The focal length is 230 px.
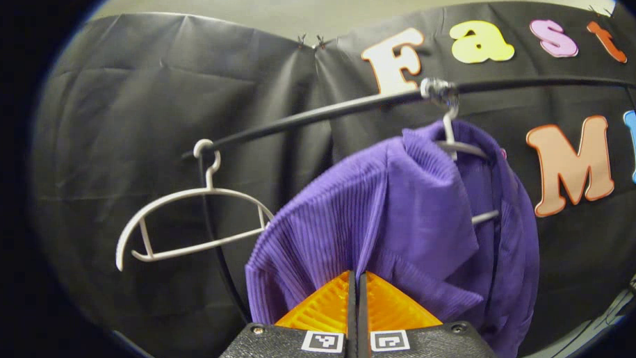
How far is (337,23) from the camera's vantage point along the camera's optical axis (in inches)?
37.31

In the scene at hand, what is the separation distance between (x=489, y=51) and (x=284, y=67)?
79.5 cm

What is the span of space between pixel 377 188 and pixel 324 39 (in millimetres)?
1224

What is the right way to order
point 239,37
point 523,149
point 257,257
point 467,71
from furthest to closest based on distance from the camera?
1. point 239,37
2. point 467,71
3. point 523,149
4. point 257,257

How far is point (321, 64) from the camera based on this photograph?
960mm

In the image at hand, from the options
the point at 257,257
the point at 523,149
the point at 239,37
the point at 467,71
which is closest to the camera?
the point at 257,257

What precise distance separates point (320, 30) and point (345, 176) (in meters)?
1.280

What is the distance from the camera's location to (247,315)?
33.4 cm

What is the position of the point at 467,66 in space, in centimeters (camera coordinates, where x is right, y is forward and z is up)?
(47.3, 51.9, 42.6)

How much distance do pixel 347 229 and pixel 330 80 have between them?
935mm

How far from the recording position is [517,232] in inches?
6.77

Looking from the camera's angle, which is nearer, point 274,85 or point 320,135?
point 274,85

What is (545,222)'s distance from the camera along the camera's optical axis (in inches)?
14.53

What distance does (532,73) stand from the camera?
36.2 centimetres

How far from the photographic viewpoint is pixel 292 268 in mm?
151

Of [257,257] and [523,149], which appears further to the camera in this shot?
[523,149]

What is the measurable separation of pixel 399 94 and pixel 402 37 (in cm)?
70.2

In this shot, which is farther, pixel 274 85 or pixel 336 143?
pixel 336 143

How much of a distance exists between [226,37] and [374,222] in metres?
0.867

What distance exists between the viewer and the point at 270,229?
156 millimetres

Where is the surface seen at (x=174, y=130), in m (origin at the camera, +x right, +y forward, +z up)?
(-0.386, 0.489, 0.136)

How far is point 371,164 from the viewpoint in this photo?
6.53 inches

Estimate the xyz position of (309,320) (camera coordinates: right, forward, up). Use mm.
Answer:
(-8, 86, -76)
